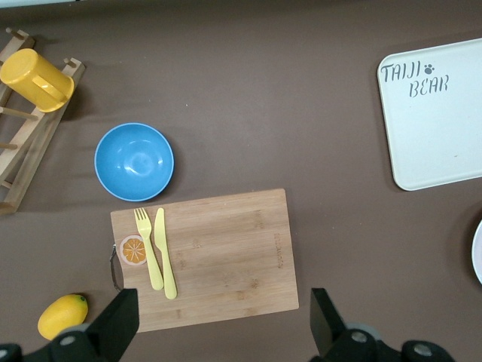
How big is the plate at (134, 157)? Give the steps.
True span: about 13.2 cm
Edge pixels: (94, 162), (173, 162)
Span in pixels = 173 - 94 = 79 px
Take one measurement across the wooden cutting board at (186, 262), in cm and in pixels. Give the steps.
True span: about 32.2 cm
Edge pixels: (122, 272), (292, 248)
Span in pixels = sqrt((292 - 122)^2 + (272 - 248)^2) = 172 px
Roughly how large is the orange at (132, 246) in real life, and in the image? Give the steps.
True span: about 5.5 cm
Edge pixels: (132, 235), (132, 265)
Span in pixels = 265 - 235 = 30 px
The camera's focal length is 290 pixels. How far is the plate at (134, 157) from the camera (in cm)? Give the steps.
Depth = focal length * true span / span in pixels = 290 * 13.2 / 79 = 48.5 cm
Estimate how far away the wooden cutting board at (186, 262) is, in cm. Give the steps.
Depth = focal length * true span / span in pixels = 290 * 32.2 / 172 = 54.3 cm
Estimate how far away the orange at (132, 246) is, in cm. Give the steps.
Depth = focal length * true span / span in pixels = 290 * 5.5 / 30 = 53.2 cm
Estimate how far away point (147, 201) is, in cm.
55.5
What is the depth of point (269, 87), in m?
0.556
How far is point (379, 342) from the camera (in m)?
0.103
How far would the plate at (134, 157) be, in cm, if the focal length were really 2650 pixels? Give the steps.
Depth = focal length * true span / span in pixels = 2650 * 13.2 / 79 = 442.8 cm
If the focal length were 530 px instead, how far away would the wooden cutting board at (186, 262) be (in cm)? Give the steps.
Depth = focal length * true span / span in pixels = 530 * 32.2 / 172 = 99.2 cm
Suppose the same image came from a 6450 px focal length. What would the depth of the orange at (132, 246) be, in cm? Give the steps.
Depth = focal length * true span / span in pixels = 6450 * 5.5 / 30 = 1182.5 cm
